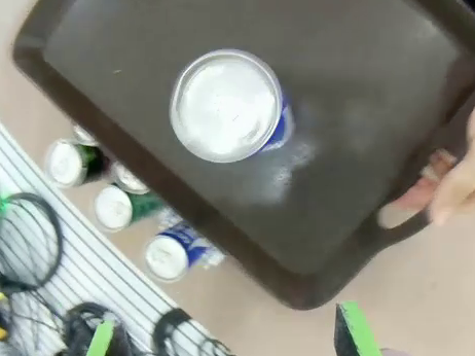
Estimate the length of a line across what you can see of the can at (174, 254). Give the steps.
True span ≈ 4.7 cm
Opposite edges: (156, 236), (188, 268)
Span in the image = sqrt((188 - 156)^2 + (268 - 236)^2) = 45 px
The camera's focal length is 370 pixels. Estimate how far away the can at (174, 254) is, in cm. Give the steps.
Depth = focal length * true span / span in the image = 370 * 4.7 / 45 = 38.6 cm
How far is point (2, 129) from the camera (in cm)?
69.2
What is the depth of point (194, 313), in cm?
54.3
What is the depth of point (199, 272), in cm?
52.9
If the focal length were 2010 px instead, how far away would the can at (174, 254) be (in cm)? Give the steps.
Depth = focal length * true span / span in the image = 2010 * 4.7 / 45 = 209.9 cm
